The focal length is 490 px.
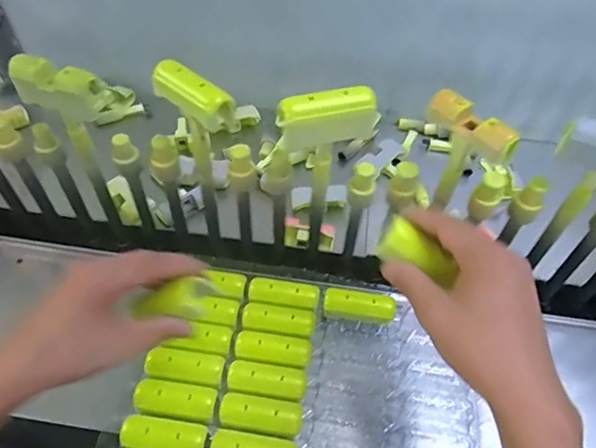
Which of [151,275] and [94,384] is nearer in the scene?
[151,275]

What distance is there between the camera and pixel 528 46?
2.207 ft

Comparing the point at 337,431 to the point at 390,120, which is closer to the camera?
the point at 337,431

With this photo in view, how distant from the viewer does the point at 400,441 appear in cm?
46.3

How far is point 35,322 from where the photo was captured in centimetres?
33.0

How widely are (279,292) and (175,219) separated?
0.15 m

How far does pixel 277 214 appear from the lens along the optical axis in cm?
52.4

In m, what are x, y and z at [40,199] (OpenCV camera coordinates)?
(-0.315, -0.029, 0.594)

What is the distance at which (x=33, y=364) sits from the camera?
1.070ft

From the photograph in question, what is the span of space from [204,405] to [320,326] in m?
0.14

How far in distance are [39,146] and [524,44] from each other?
625mm

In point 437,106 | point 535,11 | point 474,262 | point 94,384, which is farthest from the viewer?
point 94,384

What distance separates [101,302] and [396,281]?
208mm

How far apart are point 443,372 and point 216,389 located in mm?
227

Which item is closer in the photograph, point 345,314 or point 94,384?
point 345,314

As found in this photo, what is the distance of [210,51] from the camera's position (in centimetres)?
69.5

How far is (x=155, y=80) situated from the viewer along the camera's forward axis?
1.311 ft

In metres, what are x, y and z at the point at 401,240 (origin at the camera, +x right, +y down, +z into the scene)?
(0.075, 0.012, 0.353)

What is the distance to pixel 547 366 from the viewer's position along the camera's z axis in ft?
0.97

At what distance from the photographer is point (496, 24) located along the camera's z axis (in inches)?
26.74

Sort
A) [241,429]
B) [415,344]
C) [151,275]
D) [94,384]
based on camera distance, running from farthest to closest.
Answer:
[94,384]
[415,344]
[241,429]
[151,275]

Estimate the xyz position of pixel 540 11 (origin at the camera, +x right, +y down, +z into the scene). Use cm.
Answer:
(33.0, -28.9, 66.0)
